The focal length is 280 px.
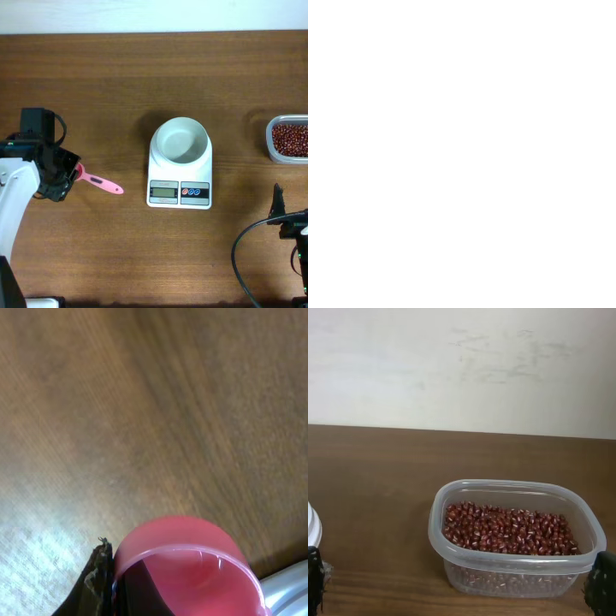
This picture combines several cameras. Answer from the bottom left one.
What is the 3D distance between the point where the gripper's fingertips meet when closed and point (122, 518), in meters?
0.092

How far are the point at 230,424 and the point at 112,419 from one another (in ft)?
0.246

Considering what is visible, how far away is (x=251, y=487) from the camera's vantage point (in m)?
0.208

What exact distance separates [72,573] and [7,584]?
0.149ft

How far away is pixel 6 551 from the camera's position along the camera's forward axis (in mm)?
170

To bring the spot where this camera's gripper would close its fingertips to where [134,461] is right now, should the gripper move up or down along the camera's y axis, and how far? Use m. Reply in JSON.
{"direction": "up", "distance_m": 0.034}

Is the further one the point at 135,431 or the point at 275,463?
the point at 275,463

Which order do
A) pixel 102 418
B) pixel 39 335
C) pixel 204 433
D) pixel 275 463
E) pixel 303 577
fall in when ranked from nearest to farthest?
1. pixel 39 335
2. pixel 102 418
3. pixel 204 433
4. pixel 275 463
5. pixel 303 577

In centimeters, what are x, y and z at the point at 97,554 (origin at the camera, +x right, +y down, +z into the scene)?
(-1.7, 2.8, 8.2)

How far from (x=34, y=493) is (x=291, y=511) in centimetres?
19.5

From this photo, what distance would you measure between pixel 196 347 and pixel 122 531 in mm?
124

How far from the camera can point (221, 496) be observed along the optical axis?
0.668ft

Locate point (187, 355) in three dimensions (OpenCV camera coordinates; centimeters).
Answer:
(1.8, -5.7, 15.2)

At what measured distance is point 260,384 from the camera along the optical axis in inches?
6.84

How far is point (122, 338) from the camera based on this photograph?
0.452ft

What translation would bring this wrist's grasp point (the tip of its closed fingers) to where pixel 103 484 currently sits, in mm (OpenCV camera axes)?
(-19, -20, 76)

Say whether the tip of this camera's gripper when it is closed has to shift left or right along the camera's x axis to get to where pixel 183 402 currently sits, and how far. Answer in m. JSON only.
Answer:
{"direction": "right", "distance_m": 0.029}

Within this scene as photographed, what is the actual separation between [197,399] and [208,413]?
0.012 metres

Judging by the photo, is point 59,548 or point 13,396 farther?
point 59,548

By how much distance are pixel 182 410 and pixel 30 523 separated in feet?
0.383

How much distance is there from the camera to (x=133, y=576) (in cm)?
7.1

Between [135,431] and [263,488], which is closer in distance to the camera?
[135,431]

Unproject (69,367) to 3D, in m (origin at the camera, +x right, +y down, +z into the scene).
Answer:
(-0.042, -0.048, 0.136)

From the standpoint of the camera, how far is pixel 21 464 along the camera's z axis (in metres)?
0.149

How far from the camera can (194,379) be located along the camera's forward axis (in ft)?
0.522

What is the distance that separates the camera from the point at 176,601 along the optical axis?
0.101 m

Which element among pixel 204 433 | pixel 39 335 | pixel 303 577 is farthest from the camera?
pixel 303 577
